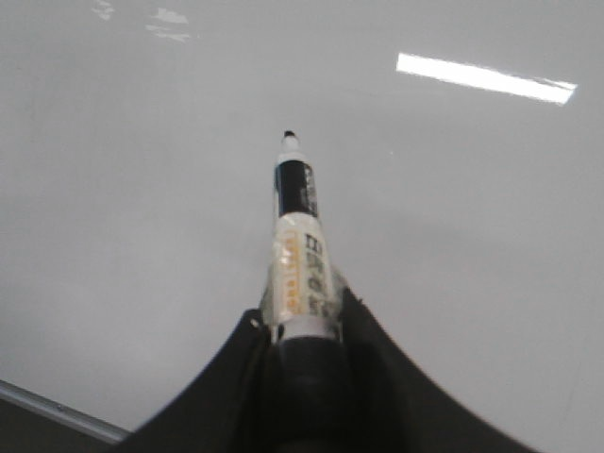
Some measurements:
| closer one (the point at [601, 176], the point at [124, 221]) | The point at [601, 176]. |
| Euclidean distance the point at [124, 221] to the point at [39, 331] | 13.3 cm. |
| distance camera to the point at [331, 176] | 29.1 cm. |
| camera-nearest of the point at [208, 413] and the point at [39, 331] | The point at [208, 413]. |
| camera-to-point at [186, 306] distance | 34.2 cm. |
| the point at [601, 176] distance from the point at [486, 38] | 9.7 cm. |
